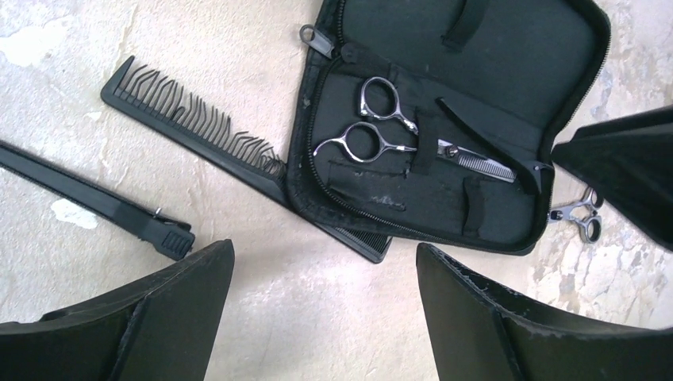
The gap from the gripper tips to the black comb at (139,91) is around 11cm.
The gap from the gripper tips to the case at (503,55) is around 20cm.
